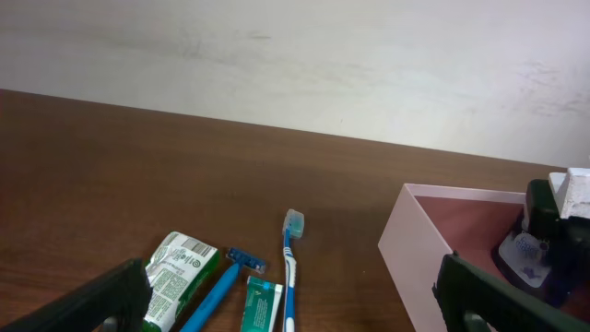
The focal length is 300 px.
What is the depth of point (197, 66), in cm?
56.5
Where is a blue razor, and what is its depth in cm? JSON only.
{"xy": [242, 258], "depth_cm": 30.0}
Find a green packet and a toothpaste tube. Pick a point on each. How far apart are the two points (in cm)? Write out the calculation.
Green packet: pixel (181, 266), depth ≈ 25.4 cm
Toothpaste tube: pixel (265, 291), depth ≈ 27.1 cm
Offset across the image ≈ 7.5 cm
Depth offset = 27.1 - 25.4 = 1.7 cm
Straight-line distance = √(offset across the image² + depth offset²) = √(7.5² + 1.7²) = 7.7 cm
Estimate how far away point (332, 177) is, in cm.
48.7
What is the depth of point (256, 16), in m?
0.52
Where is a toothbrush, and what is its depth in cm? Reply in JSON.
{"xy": [293, 224], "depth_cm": 35.3}
